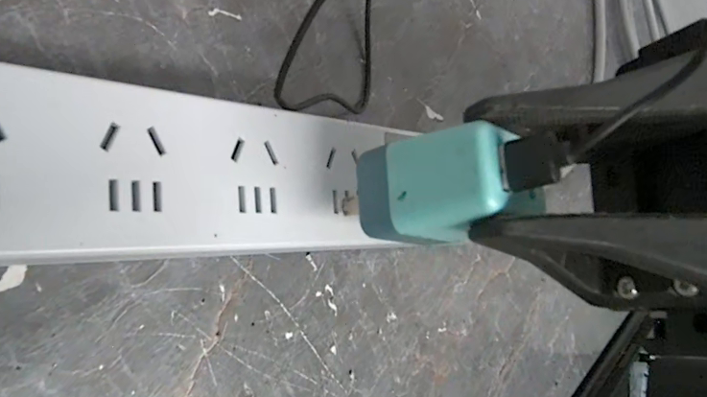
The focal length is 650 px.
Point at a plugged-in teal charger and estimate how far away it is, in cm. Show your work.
Location: (435, 185)
Endpoints: (359, 208), (503, 172)
Span in the image = √((503 − 359)² + (208 − 172)²) = 148 px
True span ≈ 4.9 cm
Distance = focal length × true span ÷ span in the image = 650 × 4.9 ÷ 148 = 21.5 cm
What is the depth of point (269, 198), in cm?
20.1
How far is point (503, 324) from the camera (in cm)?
35.6
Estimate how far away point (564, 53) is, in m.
0.468
